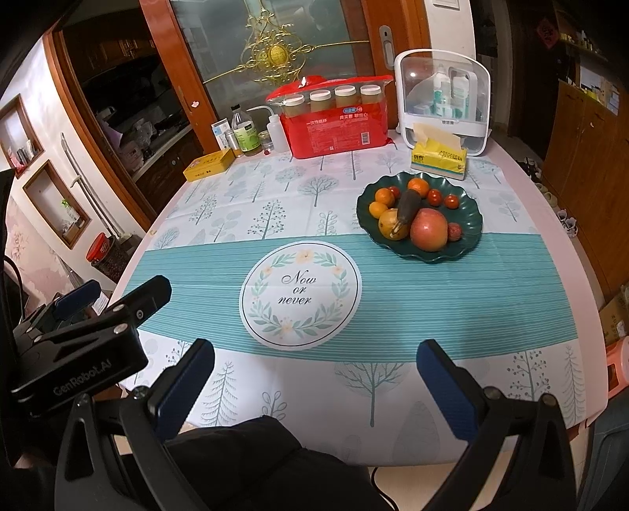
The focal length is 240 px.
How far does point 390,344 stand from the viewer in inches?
11.76

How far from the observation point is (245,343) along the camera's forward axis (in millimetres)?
345

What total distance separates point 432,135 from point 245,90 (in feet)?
2.126

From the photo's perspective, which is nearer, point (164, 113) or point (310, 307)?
point (310, 307)

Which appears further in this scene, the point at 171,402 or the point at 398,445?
the point at 398,445

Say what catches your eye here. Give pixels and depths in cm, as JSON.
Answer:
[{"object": "green fruit plate", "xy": [470, 228], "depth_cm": 36.2}]

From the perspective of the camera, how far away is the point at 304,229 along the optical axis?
18.29 inches

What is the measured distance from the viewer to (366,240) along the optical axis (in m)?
0.416

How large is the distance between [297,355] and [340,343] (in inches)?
2.43

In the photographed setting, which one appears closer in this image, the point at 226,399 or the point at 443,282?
the point at 226,399

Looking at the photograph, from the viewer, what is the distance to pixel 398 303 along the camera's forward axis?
1.089ft

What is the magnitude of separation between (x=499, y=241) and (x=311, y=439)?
44.6cm

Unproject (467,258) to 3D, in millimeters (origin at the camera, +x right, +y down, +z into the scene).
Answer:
(256, -21, 346)

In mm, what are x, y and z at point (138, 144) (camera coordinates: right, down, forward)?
(-1251, -896, 1186)

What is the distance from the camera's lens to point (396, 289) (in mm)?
345

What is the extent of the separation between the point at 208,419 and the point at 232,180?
2.119 feet

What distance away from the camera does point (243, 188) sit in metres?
0.624

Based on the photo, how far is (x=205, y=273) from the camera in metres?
0.456
